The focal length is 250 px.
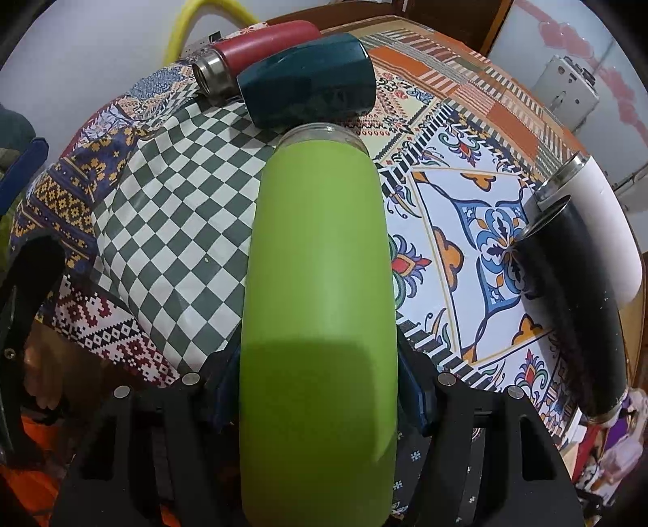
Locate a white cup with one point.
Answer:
[603,226]

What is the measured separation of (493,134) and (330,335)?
2.198 ft

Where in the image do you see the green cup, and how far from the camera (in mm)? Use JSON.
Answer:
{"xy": [319, 283], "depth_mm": 82}

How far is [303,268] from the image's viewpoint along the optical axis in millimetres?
84

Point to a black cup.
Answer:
[567,307]

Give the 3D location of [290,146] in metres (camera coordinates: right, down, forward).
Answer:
(-0.012, -0.058, 0.108)

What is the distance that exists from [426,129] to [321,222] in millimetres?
176

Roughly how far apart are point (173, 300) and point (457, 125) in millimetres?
288

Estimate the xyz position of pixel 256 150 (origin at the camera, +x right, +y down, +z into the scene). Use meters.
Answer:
(-0.045, -0.089, 0.169)

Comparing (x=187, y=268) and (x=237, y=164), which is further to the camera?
(x=237, y=164)

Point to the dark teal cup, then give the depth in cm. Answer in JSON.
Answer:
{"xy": [307, 81], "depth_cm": 12.7}

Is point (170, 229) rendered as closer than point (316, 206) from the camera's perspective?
No

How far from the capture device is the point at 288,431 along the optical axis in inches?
2.57

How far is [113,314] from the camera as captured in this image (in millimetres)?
186

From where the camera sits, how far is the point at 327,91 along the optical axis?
0.134 m

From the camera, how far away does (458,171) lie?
6.77 inches

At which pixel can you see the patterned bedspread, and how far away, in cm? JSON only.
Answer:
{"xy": [465, 226], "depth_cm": 15.6}

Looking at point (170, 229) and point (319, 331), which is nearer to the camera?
point (319, 331)

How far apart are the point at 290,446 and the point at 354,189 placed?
97mm

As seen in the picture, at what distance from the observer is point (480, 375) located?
125mm

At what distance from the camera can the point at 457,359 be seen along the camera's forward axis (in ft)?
0.420

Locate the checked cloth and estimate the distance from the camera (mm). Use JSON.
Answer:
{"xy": [161, 211], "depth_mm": 152}

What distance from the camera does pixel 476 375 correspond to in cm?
12.5
